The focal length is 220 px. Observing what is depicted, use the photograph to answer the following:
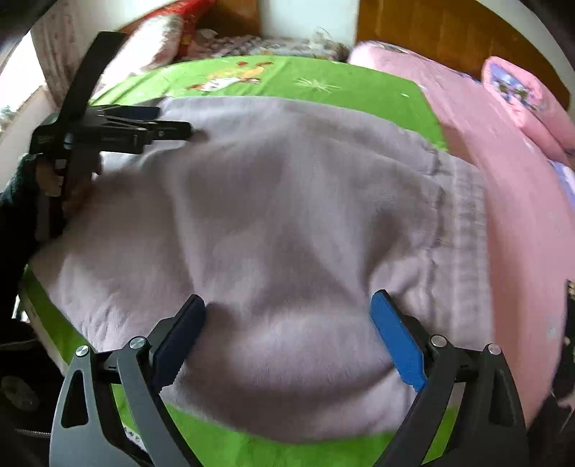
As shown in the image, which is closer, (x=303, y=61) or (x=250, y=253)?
(x=250, y=253)

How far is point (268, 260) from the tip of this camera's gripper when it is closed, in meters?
0.03

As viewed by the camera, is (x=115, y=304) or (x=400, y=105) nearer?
(x=115, y=304)

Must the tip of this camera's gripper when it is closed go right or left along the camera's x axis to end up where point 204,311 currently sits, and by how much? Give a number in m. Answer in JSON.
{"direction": "left", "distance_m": 0.047}

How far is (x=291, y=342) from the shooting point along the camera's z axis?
0.11 m

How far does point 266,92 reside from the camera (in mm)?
263

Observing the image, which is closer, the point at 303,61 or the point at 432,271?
the point at 432,271

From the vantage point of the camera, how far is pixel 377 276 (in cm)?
13.0

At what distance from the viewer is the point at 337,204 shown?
14.5cm

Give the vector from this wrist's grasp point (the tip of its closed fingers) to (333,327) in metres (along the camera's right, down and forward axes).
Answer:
(0.024, 0.012, -0.017)

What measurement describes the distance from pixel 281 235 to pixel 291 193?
0.107 feet

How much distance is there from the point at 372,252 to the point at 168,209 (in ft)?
0.48

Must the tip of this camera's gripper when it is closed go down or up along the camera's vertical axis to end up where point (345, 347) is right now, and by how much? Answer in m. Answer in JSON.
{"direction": "down", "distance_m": 0.021}

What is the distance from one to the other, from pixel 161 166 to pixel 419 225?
0.21m

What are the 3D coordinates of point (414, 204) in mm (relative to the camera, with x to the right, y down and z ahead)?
(97, -26, 149)

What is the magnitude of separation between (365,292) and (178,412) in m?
0.14

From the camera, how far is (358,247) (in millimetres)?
135

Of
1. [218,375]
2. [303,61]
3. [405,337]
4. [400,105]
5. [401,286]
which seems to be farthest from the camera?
[303,61]

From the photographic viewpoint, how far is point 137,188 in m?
0.16

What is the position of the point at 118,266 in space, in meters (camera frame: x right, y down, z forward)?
(-0.124, 0.020, 0.128)

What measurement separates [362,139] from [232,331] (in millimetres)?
187

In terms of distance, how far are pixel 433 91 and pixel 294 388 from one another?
0.83m

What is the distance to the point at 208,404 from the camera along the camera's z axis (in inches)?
3.57

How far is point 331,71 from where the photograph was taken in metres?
0.30

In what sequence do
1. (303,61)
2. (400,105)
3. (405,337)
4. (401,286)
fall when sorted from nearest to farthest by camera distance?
(405,337) < (401,286) < (400,105) < (303,61)

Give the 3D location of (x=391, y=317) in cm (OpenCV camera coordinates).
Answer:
(5.1, 3.8, 9.4)

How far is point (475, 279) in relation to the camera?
12.1cm
